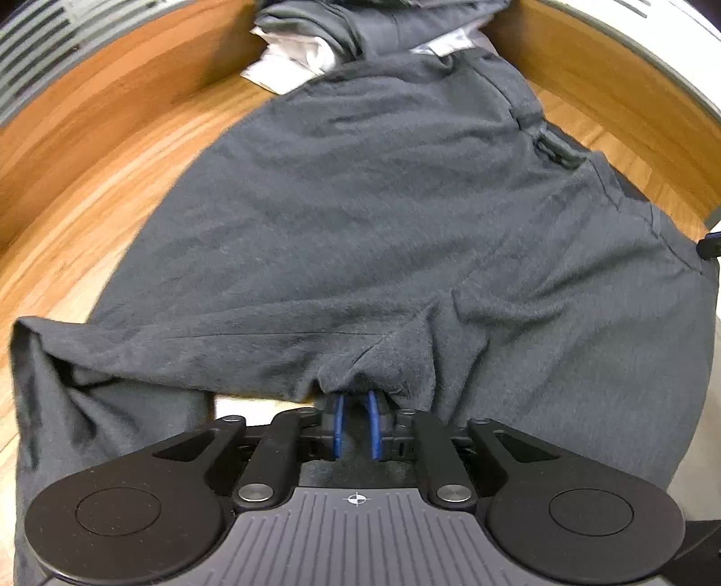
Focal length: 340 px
Question: What's the distance from my viewpoint to the spot at pixel x=278, y=339? A rough figure will do. Answer in a sentence.
Answer: Seen from the camera, the spot at pixel x=278, y=339 lies at a depth of 183 mm.

Question: In this image, is the spot at pixel x=624, y=154 over 720 mm away from the camera? Reply YES or NO.
Answer: NO

Question: How far is the spot at pixel x=606, y=309 from where the picture was taken? A rough figure will do. Answer in a sentence.
Answer: The estimated depth of the spot at pixel x=606, y=309 from the camera is 191 mm.

Question: Depth estimate for the spot at pixel x=177, y=64, please. A rough figure will do. Answer in a sentence.
Answer: The image puts the spot at pixel x=177, y=64 at a depth of 283 mm.

Question: What's the z-distance of the spot at pixel x=175, y=353 from the camera? A rough figure will do. Answer in a sentence.
Answer: In this image, the depth of the spot at pixel x=175, y=353 is roughly 176 mm.

Question: The spot at pixel x=278, y=339 to the spot at pixel x=177, y=64, how far? A rough figure will do. Answer in a sentence.
Answer: The Euclidean distance from the spot at pixel x=278, y=339 to the spot at pixel x=177, y=64 measures 371 mm.

Question: What's the distance from my viewpoint to the spot at pixel x=172, y=258? A rough figure will do. Answer in a sentence.
Answer: The estimated depth of the spot at pixel x=172, y=258 from the camera is 208 mm.

